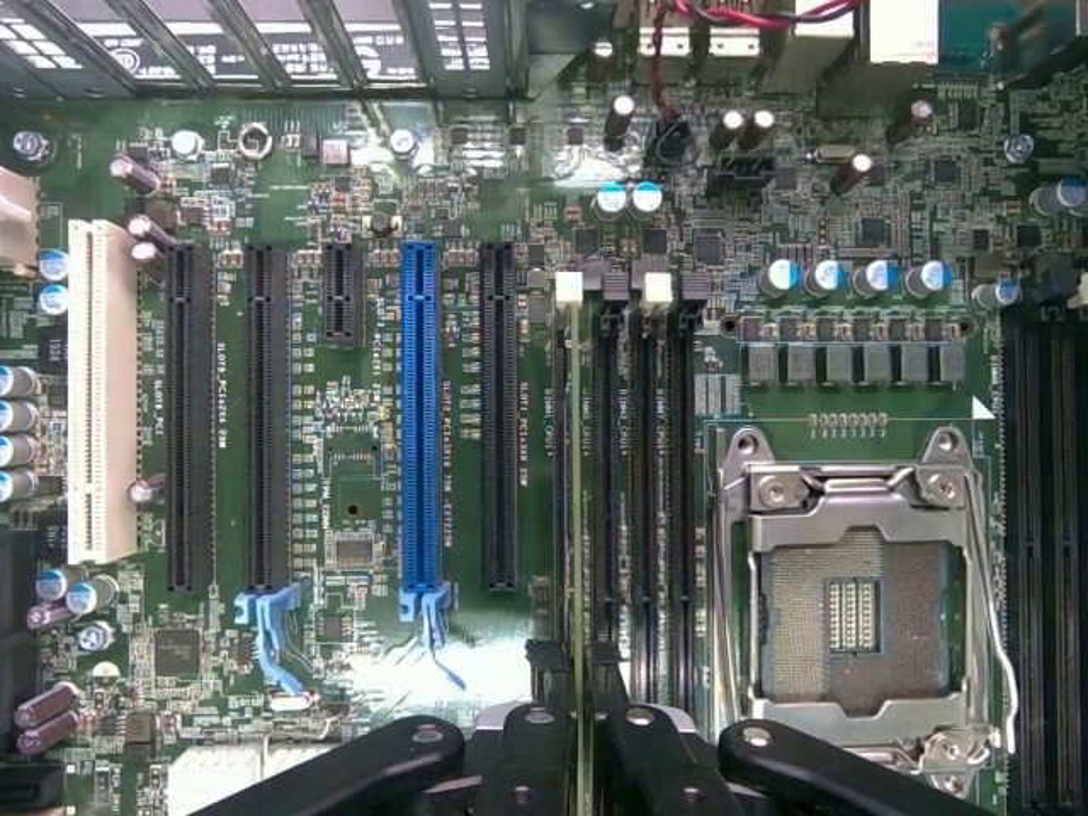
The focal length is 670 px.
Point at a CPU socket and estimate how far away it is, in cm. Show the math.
Location: (852, 597)
Edges: (716, 611), (998, 611)
Size in the image = 998 − 716 = 282 px
Real size ≈ 7.6 cm
Depth = focal length × real size / size in the image = 670 × 7.6 / 282 = 18.1 cm
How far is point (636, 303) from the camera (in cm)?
18.0
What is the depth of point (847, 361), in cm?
17.7
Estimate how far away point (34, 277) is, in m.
0.178
